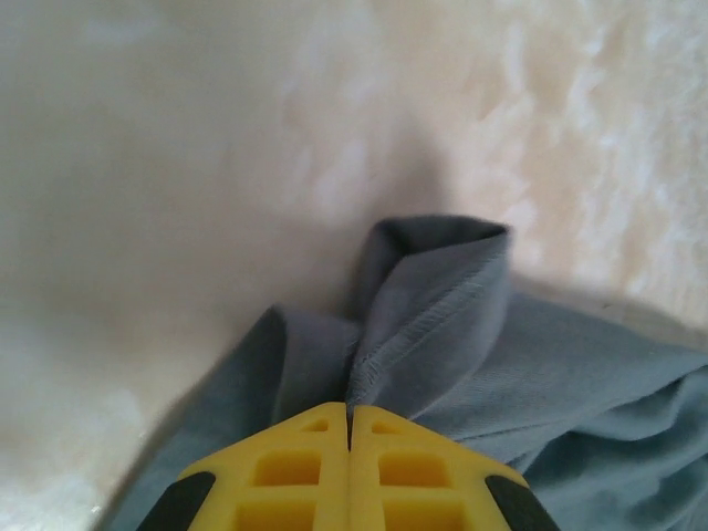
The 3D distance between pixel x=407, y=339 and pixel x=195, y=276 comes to 56 millimetres.
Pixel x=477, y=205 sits 164 millimetres from the camera.
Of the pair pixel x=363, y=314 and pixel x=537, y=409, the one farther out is pixel x=537, y=409.
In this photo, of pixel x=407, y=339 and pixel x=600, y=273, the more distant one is pixel x=600, y=273.
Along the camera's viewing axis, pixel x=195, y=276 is 107 millimetres out.
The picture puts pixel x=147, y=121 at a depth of 96 millimetres.
